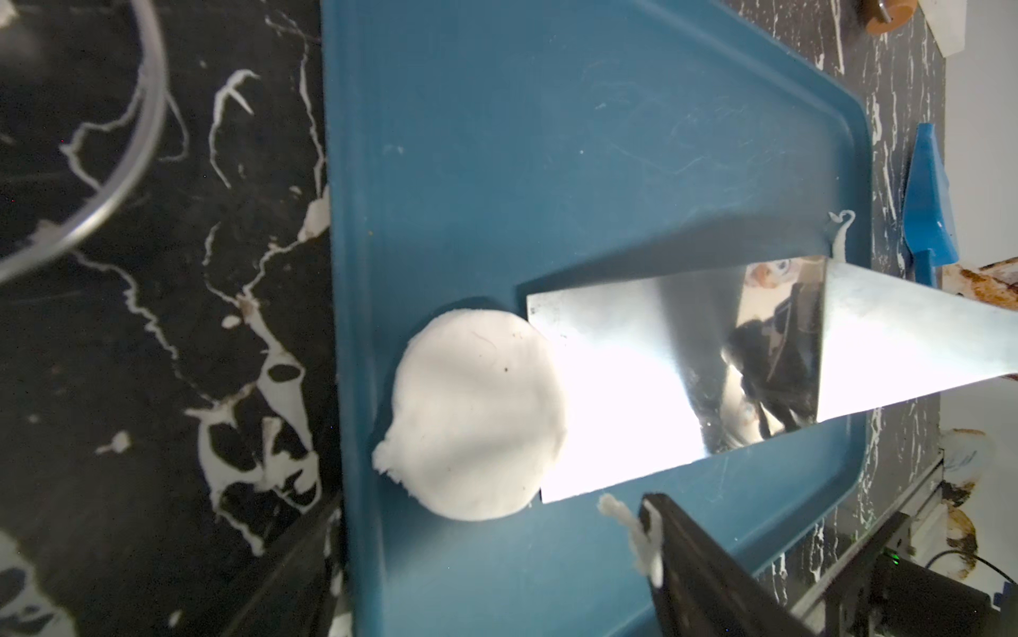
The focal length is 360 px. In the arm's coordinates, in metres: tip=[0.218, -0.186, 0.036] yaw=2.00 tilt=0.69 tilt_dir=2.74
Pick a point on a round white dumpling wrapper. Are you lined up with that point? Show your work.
Round white dumpling wrapper: pixel (475, 436)
Going straight down, the gripper lands at: (476, 491)
Offset right in the picture ~ 0.000 m
Offset up in the picture ~ 0.015 m
Picture right, in the arm's axes = (cos(yaw), sin(yaw)) = (cos(2.00), sin(2.00)) = (-0.416, 0.909)
Picture up, in the arm's axes = (-sin(yaw), cos(yaw)) = (-0.909, -0.416)
Move = offset right * picture right + offset up * picture up = 0.000 * (-0.416, 0.909) + 0.015 * (-0.909, -0.416) = (-0.014, -0.006) m
Target = tip + move = (0.218, -0.186) + (-0.014, -0.006) = (0.204, -0.192) m
Distance to move = sqrt((-0.014)**2 + (-0.006)**2) = 0.015 m
Lined up (within 0.02 m)? 0.015 < 0.02, so yes
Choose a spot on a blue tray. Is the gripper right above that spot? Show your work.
Blue tray: pixel (556, 142)
Going straight down, the gripper lands at: (476, 491)
Offset right in the picture ~ 0.038 m
Offset up in the picture ~ 0.106 m
Picture right, in the arm's axes = (cos(yaw), sin(yaw)) = (cos(2.00), sin(2.00)) = (-0.416, 0.909)
Picture up, in the arm's axes = (-sin(yaw), cos(yaw)) = (-0.909, -0.416)
Move = offset right * picture right + offset up * picture up = 0.038 * (-0.416, 0.909) + 0.106 * (-0.909, -0.416) = (-0.112, -0.010) m
Target = tip + move = (0.218, -0.186) + (-0.112, -0.010) = (0.106, -0.196) m
Distance to move = sqrt((-0.112)**2 + (-0.010)**2) = 0.112 m
Lined up (within 0.02 m)? 0.112 >= 0.02, so no
